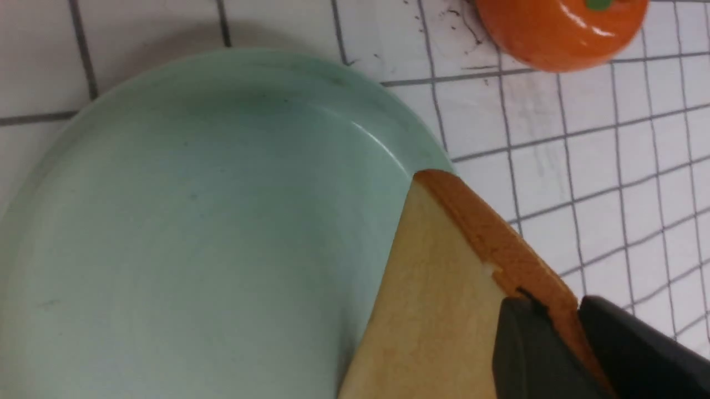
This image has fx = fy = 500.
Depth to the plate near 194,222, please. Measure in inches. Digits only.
7.1
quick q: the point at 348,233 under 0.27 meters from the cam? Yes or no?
yes
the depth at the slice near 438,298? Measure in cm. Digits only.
12.5
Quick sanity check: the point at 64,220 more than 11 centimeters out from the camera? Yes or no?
yes
